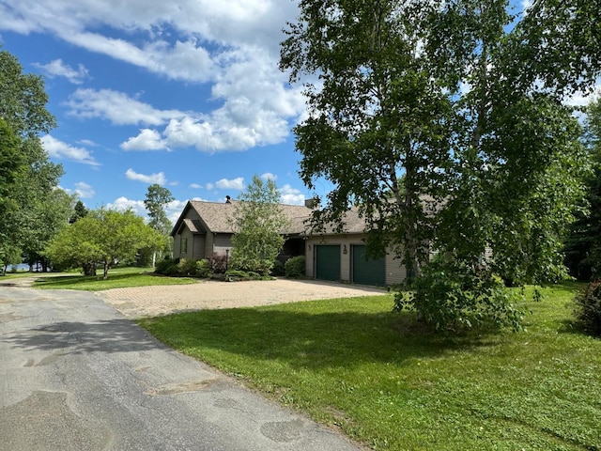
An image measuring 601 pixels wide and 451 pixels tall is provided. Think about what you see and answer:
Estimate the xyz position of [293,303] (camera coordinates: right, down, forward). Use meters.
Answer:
(-0.23, 2.57, 12.63)

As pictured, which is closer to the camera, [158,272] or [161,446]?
[161,446]

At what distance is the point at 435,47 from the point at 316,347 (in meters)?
6.69

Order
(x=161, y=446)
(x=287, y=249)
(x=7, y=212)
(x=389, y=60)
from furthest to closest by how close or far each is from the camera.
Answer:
(x=287, y=249) > (x=7, y=212) > (x=389, y=60) > (x=161, y=446)

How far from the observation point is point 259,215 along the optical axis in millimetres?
22359

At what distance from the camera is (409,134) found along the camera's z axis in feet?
23.1

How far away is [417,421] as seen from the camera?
155 inches

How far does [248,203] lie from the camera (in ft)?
74.1

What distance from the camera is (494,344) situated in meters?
6.80

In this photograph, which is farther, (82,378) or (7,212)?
(7,212)

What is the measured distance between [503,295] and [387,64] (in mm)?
5062

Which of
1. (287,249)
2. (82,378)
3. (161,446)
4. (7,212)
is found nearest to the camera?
(161,446)

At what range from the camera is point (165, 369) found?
5.71 metres

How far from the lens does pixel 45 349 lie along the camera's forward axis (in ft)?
22.1

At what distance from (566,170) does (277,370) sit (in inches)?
258

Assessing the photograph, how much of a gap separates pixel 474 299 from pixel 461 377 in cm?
191

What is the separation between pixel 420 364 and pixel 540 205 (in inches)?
153

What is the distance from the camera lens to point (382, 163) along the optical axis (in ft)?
26.6

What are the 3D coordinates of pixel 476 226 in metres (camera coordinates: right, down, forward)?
(2.89, 0.02, 6.25)

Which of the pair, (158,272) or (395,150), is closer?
(395,150)

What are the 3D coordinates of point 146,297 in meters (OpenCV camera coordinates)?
(-5.79, 2.69, 14.27)

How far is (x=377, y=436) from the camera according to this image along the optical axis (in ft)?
12.0

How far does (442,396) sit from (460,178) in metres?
3.75
